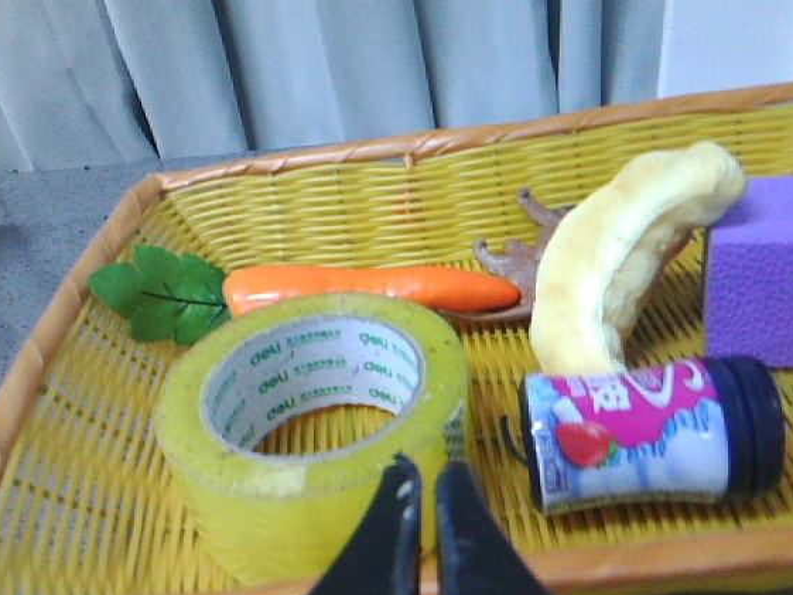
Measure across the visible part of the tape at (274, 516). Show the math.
Real span ~ 10.3 cm
Edges: (184, 487), (465, 361)
Span in the image = sqrt((465 - 184)**2 + (487 - 361)**2) = 308 px
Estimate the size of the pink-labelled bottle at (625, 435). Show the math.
Real span ~ 8.0 cm
Edges: (525, 443), (784, 423)
Span in the image = sqrt((784 - 525)**2 + (443 - 423)**2) = 260 px
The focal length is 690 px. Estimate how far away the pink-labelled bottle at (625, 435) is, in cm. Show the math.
Depth = focal length * real span / span in the image = 690 * 8.0 / 260 = 21.2 cm
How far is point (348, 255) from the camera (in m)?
0.401
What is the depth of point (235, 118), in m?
0.590
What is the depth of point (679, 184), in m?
0.273
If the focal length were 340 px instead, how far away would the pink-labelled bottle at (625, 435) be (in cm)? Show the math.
Depth = focal length * real span / span in the image = 340 * 8.0 / 260 = 10.5 cm
